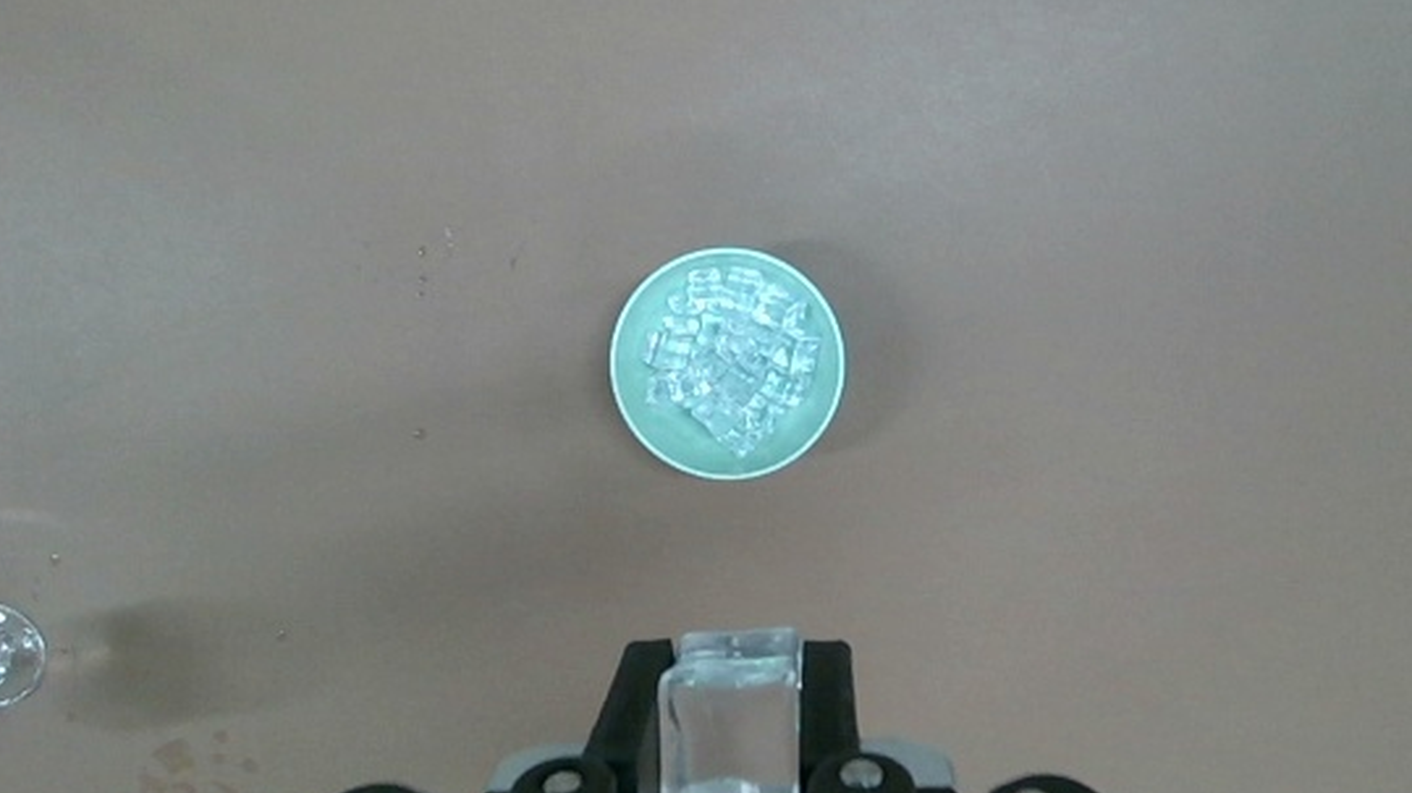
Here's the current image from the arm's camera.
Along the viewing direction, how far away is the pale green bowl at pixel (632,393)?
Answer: Roughly 0.598 m from the viewpoint.
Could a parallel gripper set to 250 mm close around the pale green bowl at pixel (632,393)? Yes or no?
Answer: yes
